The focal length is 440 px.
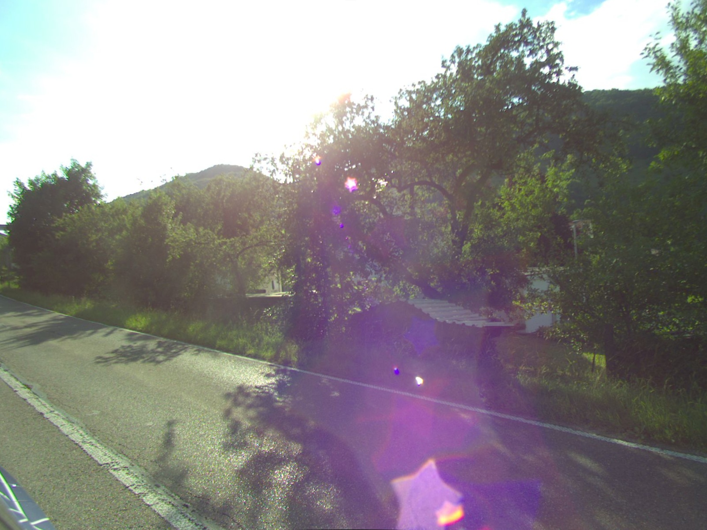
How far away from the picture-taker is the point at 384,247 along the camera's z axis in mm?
8817

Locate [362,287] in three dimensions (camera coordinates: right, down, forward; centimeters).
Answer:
(23, 56, 1116)

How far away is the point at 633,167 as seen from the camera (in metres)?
9.11

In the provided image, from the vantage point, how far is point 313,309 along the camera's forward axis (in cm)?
930

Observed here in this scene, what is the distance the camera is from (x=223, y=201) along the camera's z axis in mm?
22451

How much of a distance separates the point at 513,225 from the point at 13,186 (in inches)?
1192

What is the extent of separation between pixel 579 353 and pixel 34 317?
57.1ft

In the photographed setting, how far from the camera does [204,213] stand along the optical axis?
2336 centimetres

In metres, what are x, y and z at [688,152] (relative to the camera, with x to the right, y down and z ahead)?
(4.28, -1.40, 5.62)

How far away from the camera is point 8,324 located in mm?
12730

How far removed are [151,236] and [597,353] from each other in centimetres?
1622

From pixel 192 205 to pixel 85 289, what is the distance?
6.99 m

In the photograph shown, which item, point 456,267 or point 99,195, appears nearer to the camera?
point 456,267

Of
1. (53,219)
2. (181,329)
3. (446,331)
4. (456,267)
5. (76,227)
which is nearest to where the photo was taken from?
(446,331)

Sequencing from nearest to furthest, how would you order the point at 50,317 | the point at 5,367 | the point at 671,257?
the point at 671,257
the point at 5,367
the point at 50,317

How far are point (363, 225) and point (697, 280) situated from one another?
17.8 ft

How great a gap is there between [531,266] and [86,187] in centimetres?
3134

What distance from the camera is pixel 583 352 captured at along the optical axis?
13.0 m

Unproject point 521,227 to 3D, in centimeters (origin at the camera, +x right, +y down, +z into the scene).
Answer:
(422, -92, 1109)

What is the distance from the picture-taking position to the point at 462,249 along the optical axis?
39.6 feet

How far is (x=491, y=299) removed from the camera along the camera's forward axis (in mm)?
10439

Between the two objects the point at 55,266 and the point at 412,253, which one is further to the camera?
the point at 55,266

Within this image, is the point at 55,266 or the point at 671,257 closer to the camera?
the point at 671,257
